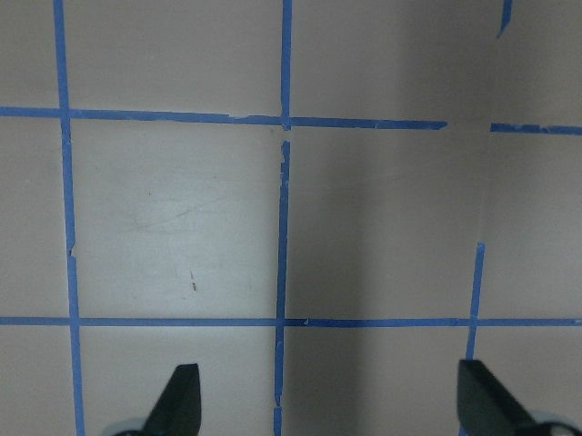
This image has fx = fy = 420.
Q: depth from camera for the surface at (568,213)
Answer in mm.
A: 509 millimeters
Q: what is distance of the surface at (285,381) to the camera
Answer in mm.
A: 522 millimeters
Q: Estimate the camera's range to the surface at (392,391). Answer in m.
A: 0.533 meters
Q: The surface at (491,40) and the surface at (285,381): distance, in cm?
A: 46.6 centimeters
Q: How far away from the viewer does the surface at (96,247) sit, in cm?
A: 48.0 centimeters
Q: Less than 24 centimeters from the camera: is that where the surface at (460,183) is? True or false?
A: false
